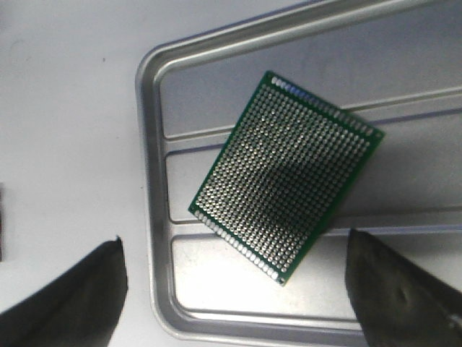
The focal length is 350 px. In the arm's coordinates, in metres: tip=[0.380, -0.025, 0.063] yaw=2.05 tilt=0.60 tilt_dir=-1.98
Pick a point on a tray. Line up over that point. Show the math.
Tray: pixel (155, 217)
Spot straight below the gripper: (282, 243)
Gap right in the picture ≈ -0.068 m
Gap up in the picture ≈ 0.012 m
Picture right, in the arm's axes = (cos(yaw), sin(yaw)) = (cos(2.05), sin(2.05)) = (-0.461, 0.887)
Picture up, in the arm's axes = (-sin(yaw), cos(yaw)) = (-0.887, -0.461)
Move = gap right · picture right + gap up · picture up = -0.068 · (-0.461, 0.887) + 0.012 · (-0.887, -0.461) = (0.021, -0.066) m
Target = tip + move = (0.380, -0.025) + (0.021, -0.066) = (0.401, -0.091) m
Distance to move = √(0.021² + (-0.066)²) = 0.069 m
Lined up before the move (within 0.02 m)? 0.069 ≥ 0.02, so no
